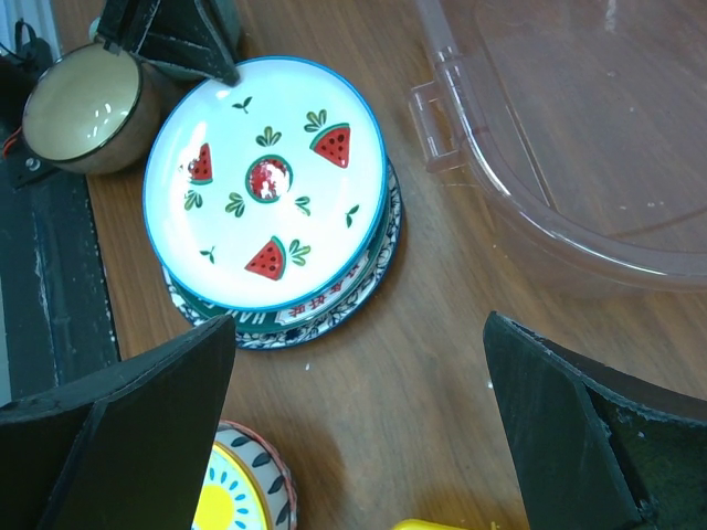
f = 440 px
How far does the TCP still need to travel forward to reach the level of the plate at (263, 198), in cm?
Still 18.4 cm.

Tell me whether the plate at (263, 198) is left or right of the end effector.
Easy: left.

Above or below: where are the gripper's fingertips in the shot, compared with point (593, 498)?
The gripper's fingertips appear above point (593, 498) in the shot.

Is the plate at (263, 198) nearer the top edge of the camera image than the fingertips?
Yes.

